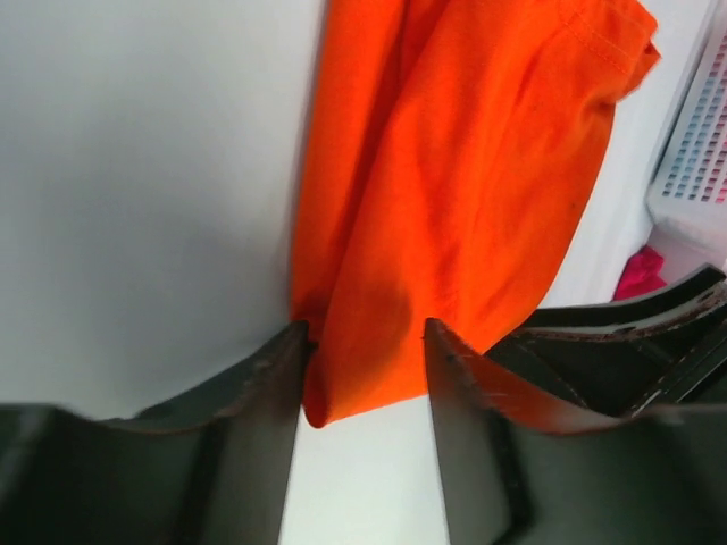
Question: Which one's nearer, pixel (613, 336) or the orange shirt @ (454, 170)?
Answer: The orange shirt @ (454, 170)

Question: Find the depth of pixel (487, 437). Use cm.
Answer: About 7.3 centimetres

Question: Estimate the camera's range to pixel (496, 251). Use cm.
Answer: About 17.6 centimetres

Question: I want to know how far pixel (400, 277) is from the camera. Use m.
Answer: About 0.140 metres

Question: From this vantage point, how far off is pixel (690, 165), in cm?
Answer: About 51.6 centimetres

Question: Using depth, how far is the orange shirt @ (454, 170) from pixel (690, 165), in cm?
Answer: About 52.6 centimetres

